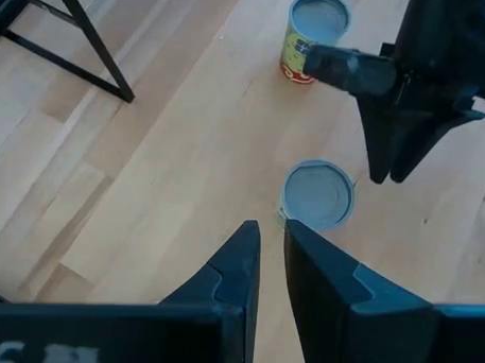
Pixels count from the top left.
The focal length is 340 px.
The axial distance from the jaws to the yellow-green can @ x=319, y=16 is 0.30m.
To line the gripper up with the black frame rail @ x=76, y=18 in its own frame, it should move 0.14m left and 0.08m up.
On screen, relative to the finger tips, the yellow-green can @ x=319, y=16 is higher.
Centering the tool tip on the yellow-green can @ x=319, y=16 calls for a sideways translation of 0.08m right.
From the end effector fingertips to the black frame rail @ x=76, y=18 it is 0.26m.
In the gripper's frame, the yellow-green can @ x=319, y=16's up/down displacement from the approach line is 0.09m up.
